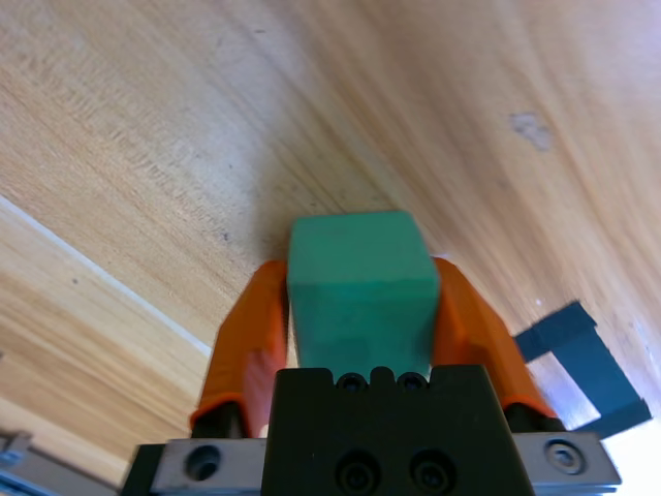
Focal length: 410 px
Input: How much distance separates the camera from pixel column 230, row 304? Roughly is fine.
Output: 6 in
Input: Determine whether pixel column 324, row 54 is positioned farther from the camera than pixel column 39, row 390. Reply YES or NO.
Output: NO
Input: Which is the more faraway one, pixel column 509, row 276 or pixel column 183, row 104?
Output: pixel column 509, row 276
Input: From where this photo was taken, how far away is pixel column 62, row 73? Roughly is fine.
Output: 5 in
Input: distance from camera to pixel column 405, row 359? Roughly is fine.
Output: 5 in
Input: How distant is pixel column 62, row 73 from pixel column 39, row 390? Roughly is fine.
Output: 6 in
